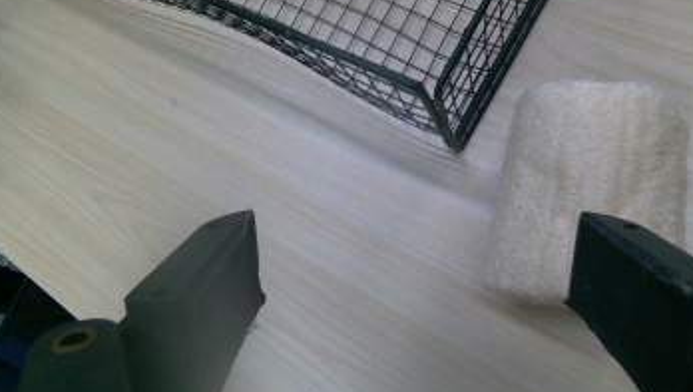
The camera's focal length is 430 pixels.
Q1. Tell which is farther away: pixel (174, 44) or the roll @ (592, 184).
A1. pixel (174, 44)

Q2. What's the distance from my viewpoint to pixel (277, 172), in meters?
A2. approx. 0.248 meters

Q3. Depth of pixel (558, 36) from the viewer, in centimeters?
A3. approx. 20.4 centimeters

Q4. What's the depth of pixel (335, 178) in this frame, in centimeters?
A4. approx. 23.4 centimeters

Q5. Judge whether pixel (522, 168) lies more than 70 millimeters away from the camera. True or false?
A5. true

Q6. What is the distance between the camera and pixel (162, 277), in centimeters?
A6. approx. 7.3 centimeters

